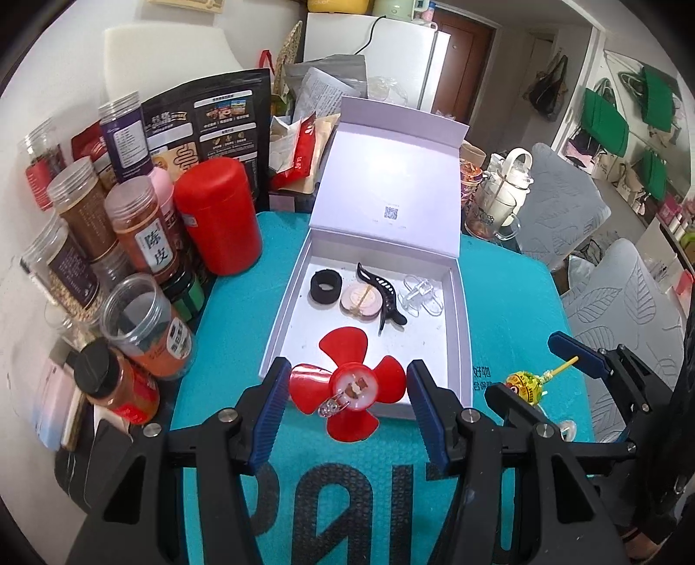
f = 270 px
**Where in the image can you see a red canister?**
<217, 213>

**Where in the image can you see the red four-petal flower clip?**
<349, 384>

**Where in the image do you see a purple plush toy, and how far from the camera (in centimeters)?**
purple plush toy not found

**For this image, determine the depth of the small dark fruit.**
not visible

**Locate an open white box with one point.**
<278, 323>

